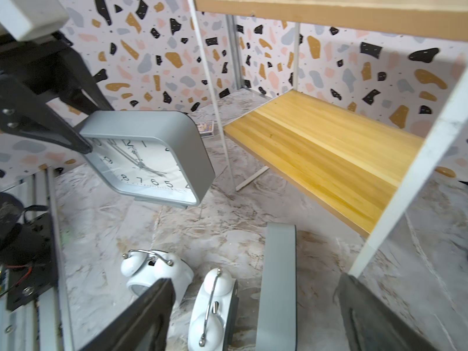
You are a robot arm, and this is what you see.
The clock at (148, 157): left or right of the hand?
left
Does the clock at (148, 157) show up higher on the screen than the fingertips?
yes
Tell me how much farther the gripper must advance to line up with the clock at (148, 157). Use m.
0.139
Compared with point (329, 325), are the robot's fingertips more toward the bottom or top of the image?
top
